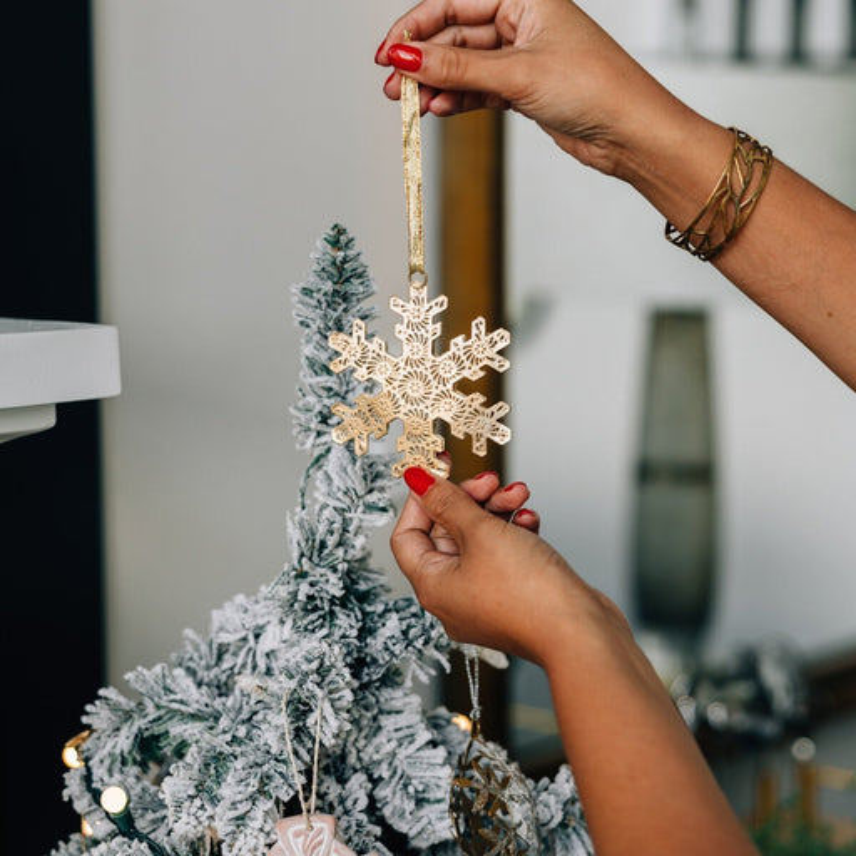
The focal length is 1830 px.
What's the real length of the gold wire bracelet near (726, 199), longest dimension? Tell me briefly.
Around 0.068 meters long.

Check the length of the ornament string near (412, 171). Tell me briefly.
It measures roughly 0.125 meters.

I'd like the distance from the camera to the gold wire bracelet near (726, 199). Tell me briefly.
Roughly 0.956 meters from the viewpoint.

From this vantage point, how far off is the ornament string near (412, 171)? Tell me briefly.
0.910 meters.

